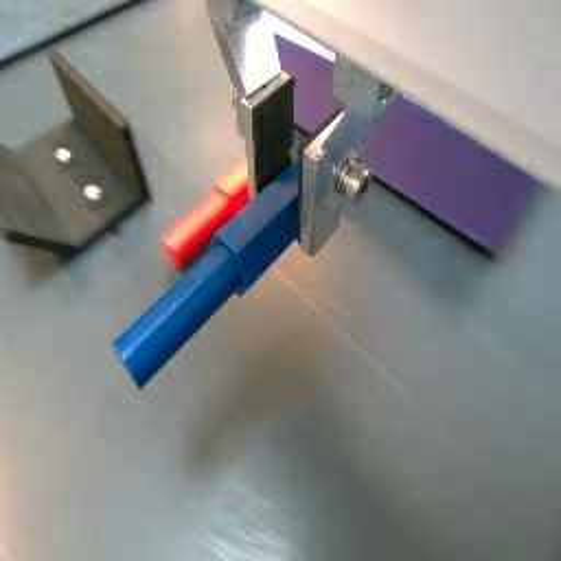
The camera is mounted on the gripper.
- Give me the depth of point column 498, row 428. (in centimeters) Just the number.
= 16.1
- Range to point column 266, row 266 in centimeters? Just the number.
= 14.0
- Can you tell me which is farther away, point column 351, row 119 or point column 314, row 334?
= point column 314, row 334
